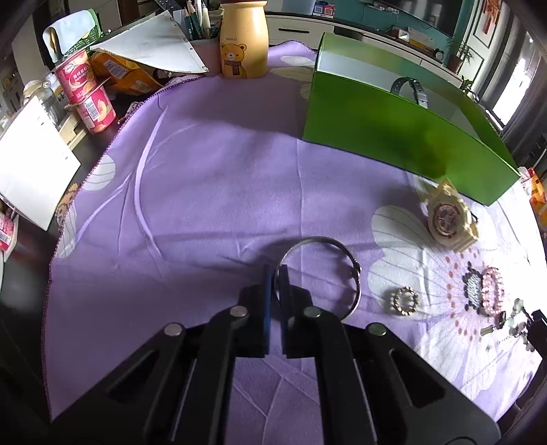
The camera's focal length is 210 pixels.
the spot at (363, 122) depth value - 6.0in
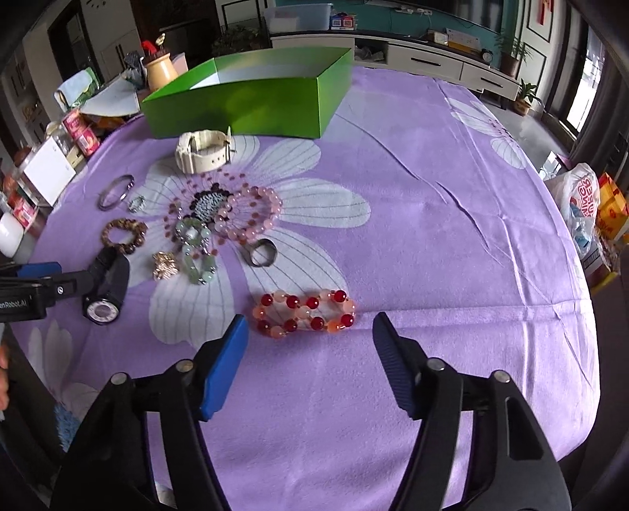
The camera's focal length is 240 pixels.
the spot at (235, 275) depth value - 6.6in
